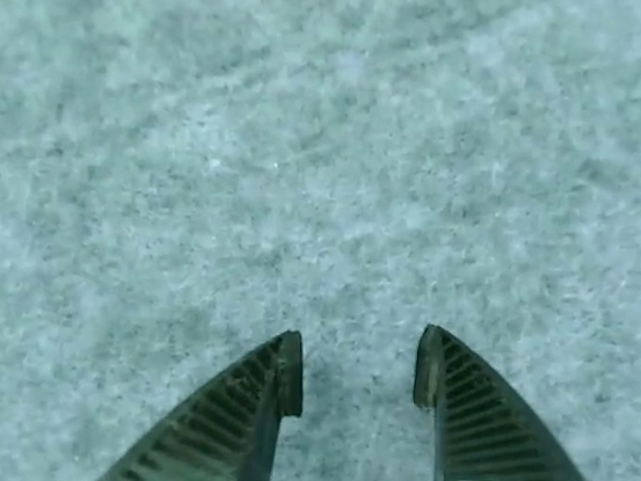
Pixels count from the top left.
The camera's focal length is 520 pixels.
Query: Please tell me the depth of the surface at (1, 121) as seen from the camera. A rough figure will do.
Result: 0.14 meters
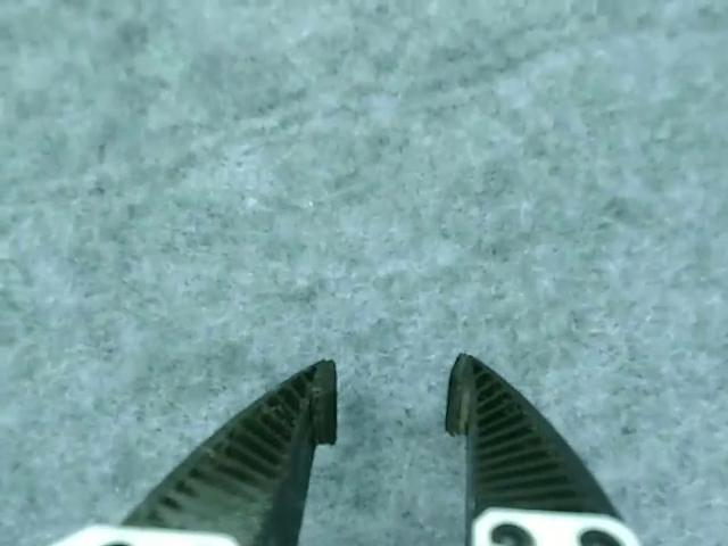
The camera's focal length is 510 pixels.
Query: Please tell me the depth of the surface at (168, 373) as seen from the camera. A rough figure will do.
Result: 0.13 meters
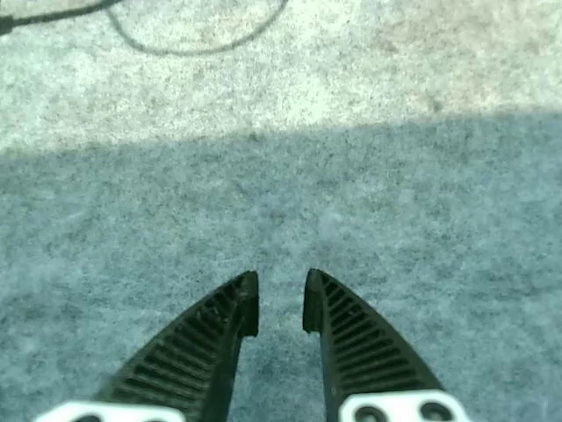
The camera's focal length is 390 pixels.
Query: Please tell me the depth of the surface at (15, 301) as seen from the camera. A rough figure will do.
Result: 0.15 meters
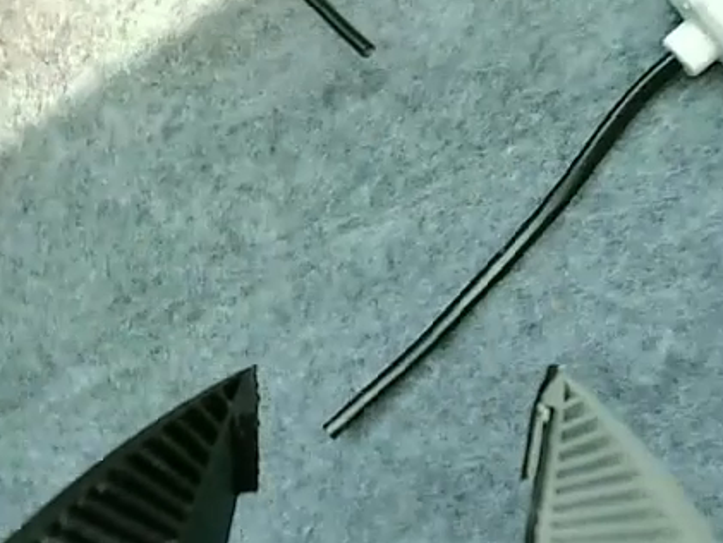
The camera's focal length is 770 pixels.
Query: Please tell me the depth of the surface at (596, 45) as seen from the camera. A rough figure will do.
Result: 0.20 meters
